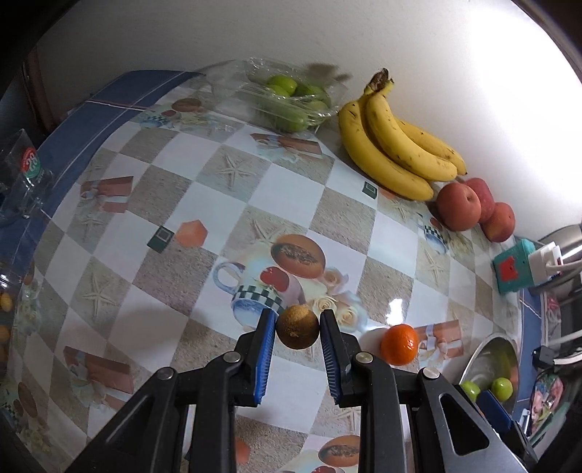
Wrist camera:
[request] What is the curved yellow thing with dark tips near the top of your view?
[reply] It is a bunch of bananas.
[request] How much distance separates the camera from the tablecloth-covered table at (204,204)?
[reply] about 0.209 meters
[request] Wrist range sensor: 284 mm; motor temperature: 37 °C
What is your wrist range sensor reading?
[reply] 284 mm
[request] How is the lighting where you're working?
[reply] It is bright enough to see clearly, with a small patch of glare on the tablecloth.
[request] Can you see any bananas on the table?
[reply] Yes, a bunch of them.
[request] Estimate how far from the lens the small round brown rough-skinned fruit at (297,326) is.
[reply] about 0.114 meters
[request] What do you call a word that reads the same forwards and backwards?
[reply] It is called a palindrome.
